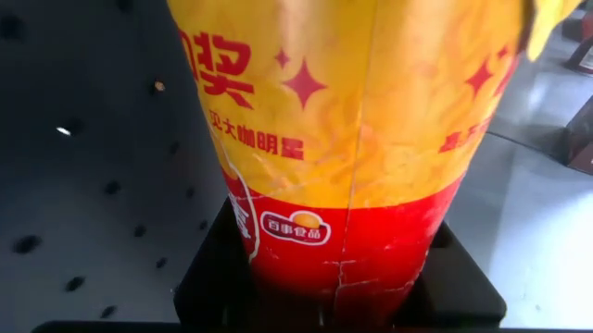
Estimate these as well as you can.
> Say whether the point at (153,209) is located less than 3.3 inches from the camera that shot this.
no
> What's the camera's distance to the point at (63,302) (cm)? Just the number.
9
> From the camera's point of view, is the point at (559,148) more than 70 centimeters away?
no
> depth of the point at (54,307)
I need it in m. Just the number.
0.09
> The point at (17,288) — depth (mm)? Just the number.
81
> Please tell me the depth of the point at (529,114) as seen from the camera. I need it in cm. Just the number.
38
